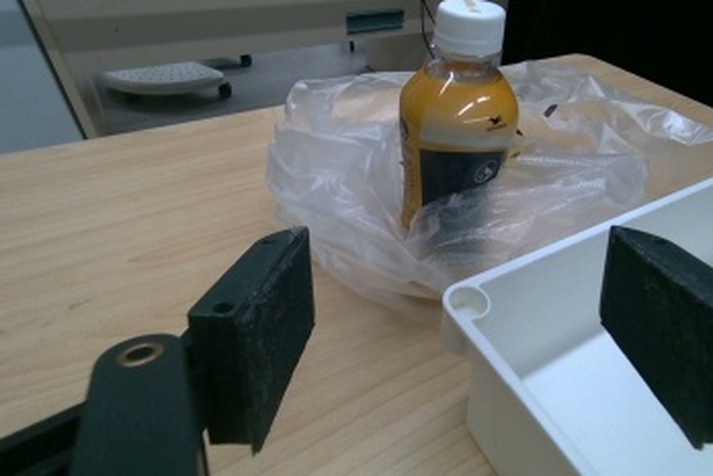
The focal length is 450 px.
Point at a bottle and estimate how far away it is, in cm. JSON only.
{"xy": [457, 101], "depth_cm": 19.6}
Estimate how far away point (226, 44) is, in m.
1.288
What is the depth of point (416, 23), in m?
1.564
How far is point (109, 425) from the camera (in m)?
0.051
